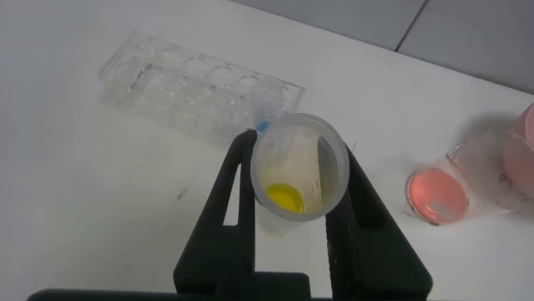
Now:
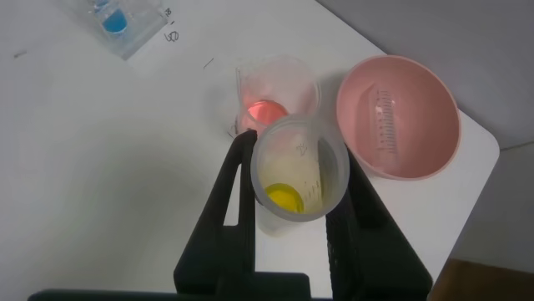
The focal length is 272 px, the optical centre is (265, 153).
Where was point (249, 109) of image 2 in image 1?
[415, 182]
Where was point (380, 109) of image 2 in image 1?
out of view
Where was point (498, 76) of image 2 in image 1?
out of view
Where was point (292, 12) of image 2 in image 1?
[401, 75]
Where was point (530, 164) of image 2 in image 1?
out of view
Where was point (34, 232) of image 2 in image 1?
out of view
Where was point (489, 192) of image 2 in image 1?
out of view
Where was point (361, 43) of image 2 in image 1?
[477, 83]
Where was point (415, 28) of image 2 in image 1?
out of view
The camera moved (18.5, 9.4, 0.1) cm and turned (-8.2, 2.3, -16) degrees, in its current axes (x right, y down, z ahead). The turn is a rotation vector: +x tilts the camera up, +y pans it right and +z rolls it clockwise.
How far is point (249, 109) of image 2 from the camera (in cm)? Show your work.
Match in image 1: (415, 182)
Lens distortion: small
With the camera's turn undone = (415, 182) rotated by (8.2, -2.3, 16) degrees = (391, 181)
Shift in x = 391 - 249 = 142 px
Pixels from centre = 391 - 265 = 126 px
Depth = (focal length * move right - pixels from centre * move ahead) / shift = (272 * 18.5 - 126 * 0.1) / 142 = (5032 - 12.6) / 142 = 5019.4 / 142 = 35.3 cm
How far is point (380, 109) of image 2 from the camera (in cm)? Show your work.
Match in image 1: out of view, so can't triangulate
Depth by eye ≈ 34.0 cm
